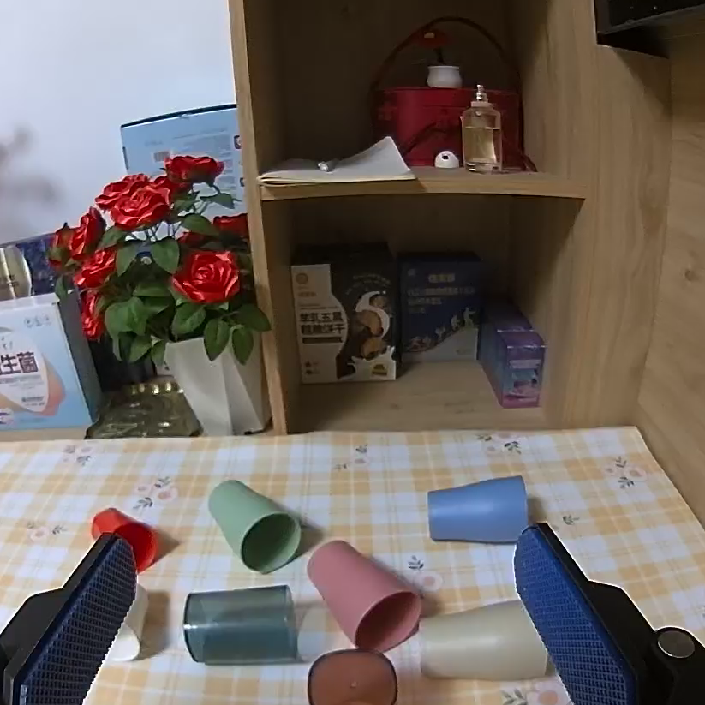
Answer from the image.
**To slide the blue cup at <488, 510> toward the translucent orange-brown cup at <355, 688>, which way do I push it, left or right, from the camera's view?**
Left

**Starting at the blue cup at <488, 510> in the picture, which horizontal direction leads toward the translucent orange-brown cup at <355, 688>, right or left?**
Left

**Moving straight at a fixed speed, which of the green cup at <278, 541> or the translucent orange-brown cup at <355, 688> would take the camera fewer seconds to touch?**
The translucent orange-brown cup

